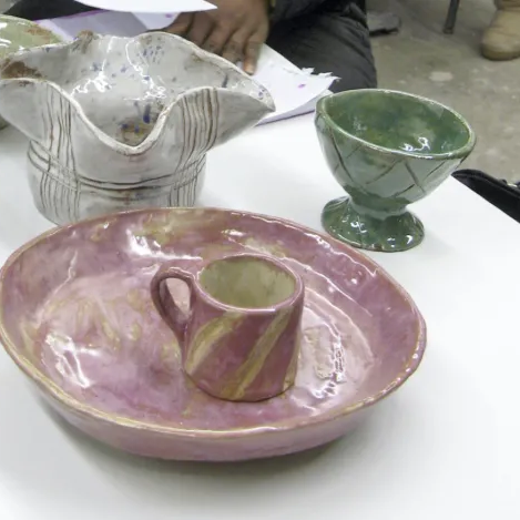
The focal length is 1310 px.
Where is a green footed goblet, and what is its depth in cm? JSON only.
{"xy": [386, 162], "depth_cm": 104.5}
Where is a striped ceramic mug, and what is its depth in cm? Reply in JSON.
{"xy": [236, 325], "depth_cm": 86.7}
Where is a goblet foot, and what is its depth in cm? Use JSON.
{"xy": [371, 227], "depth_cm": 110.0}
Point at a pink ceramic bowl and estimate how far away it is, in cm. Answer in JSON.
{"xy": [139, 355], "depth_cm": 93.6}
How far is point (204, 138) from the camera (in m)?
1.028
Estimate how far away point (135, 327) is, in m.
0.962
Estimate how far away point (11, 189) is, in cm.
116.7
